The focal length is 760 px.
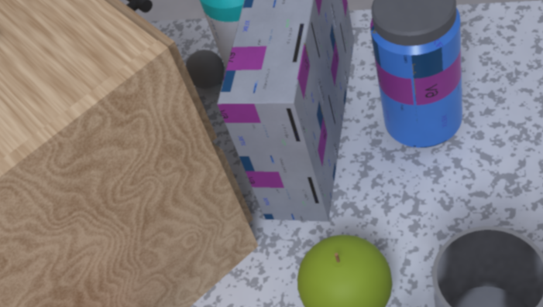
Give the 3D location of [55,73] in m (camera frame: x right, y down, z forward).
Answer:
(-0.135, -0.050, 0.472)

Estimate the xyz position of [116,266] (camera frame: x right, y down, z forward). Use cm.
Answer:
(-11.1, 8.1, 54.2)

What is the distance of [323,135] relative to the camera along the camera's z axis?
0.630 metres

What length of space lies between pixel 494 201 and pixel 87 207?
336mm

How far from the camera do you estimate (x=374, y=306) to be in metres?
0.556

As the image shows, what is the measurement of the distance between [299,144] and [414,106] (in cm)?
11.9

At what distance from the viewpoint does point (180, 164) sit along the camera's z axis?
0.529 metres

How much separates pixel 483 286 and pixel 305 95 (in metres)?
0.202

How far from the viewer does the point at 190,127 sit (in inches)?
20.31

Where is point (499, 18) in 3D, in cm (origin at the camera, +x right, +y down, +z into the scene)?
(22.4, -13.3, 75.3)

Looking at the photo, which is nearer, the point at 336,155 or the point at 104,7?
the point at 104,7

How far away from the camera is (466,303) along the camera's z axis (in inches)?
22.96

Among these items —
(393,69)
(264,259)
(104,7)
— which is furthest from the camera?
(264,259)

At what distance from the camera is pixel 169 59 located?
1.538 ft

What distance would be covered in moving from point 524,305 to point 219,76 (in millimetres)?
361

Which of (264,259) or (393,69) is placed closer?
(393,69)

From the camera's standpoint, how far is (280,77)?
546mm

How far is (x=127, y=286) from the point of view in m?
0.563

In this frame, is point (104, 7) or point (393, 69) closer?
point (104, 7)

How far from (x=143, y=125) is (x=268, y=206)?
194 mm

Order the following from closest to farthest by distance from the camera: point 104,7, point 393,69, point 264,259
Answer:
point 104,7, point 393,69, point 264,259

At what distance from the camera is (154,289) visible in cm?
58.8

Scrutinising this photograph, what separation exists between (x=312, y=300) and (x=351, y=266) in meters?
0.039
